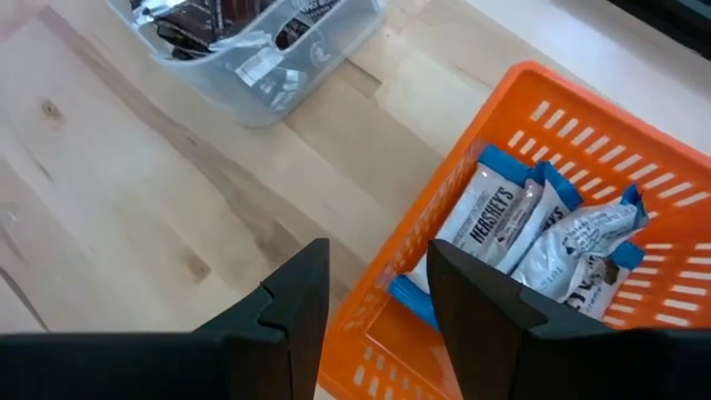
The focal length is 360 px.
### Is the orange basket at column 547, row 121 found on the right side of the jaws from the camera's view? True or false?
True

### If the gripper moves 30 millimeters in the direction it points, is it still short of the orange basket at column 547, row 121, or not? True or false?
True

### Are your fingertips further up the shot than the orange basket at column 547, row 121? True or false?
False

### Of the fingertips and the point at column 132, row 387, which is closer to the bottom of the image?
The point at column 132, row 387

